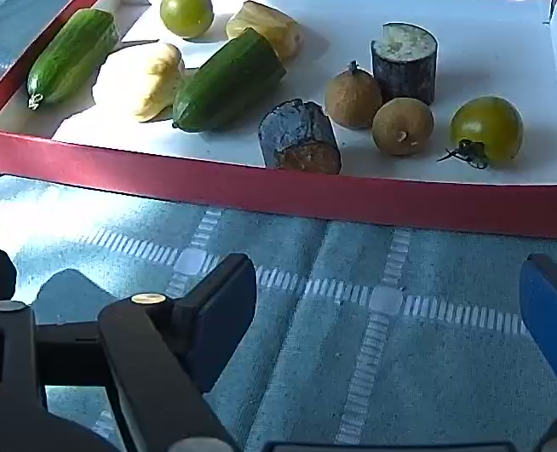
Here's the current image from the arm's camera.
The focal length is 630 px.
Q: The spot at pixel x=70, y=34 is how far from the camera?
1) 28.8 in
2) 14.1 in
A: 2)
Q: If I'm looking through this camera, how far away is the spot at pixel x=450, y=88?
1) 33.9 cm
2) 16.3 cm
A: 1)
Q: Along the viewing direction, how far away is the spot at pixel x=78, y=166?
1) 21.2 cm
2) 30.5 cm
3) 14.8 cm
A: 2)
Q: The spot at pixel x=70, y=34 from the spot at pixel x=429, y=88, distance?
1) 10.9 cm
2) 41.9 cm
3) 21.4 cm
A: 3)
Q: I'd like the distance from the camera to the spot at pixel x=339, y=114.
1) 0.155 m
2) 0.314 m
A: 2)
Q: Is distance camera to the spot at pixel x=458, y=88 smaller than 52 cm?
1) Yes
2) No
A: 1)
